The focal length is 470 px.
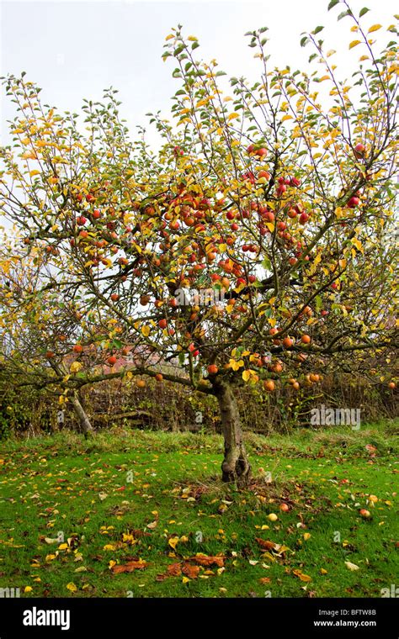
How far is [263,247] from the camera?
11.8ft

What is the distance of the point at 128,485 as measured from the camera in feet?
21.7

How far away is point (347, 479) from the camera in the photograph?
681cm

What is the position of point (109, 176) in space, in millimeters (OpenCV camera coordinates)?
(-866, -1378, 4586)

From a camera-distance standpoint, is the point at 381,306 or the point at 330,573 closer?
the point at 330,573

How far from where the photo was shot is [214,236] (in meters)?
3.80

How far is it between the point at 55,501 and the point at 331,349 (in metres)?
4.17

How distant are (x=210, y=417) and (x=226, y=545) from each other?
22.6ft

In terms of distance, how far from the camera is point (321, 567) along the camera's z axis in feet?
13.9

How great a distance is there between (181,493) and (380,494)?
8.28ft

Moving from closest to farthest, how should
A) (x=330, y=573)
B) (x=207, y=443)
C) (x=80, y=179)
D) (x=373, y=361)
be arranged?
(x=330, y=573) → (x=80, y=179) → (x=373, y=361) → (x=207, y=443)

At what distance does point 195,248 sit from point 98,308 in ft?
3.62

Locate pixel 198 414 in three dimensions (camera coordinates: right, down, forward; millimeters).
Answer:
(-31, 2315, 11508)

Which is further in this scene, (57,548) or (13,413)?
(13,413)

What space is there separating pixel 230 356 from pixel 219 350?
15.5 inches

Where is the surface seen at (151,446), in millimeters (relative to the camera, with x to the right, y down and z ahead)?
(-952, 2507, 9336)

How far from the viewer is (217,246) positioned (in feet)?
13.3

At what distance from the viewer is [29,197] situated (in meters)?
4.79

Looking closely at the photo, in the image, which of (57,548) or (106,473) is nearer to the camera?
(57,548)

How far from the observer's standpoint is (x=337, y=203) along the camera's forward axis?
359 cm

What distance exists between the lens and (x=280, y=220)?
4.23 meters

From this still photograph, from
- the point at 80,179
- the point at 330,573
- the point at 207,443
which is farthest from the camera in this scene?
the point at 207,443

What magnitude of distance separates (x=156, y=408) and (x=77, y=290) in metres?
6.74
